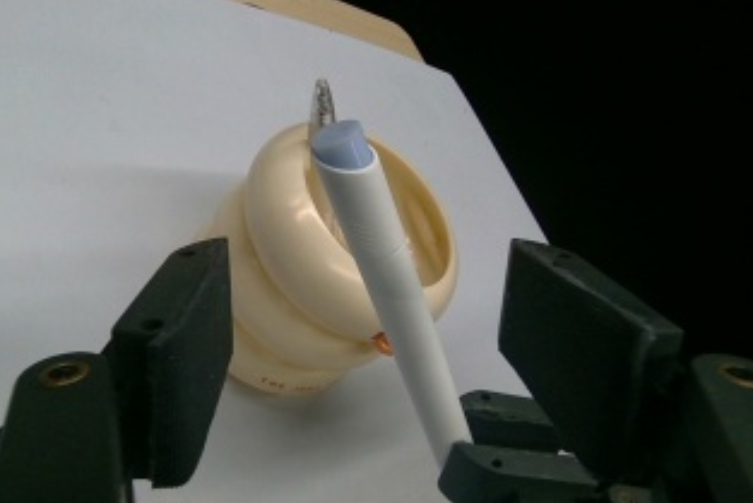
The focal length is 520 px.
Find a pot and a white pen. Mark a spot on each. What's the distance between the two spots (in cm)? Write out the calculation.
Pot: pixel (304, 299), depth ≈ 19.1 cm
White pen: pixel (388, 285), depth ≈ 11.9 cm
Difference across the image ≈ 2.4 cm
Depth difference = 19.1 - 11.9 = 7.2 cm
Straight-line distance = √(difference across the image² + depth difference²) = √(2.4² + 7.2²) = 7.6 cm
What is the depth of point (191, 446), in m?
0.08
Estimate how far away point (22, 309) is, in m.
0.21
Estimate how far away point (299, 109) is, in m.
0.39
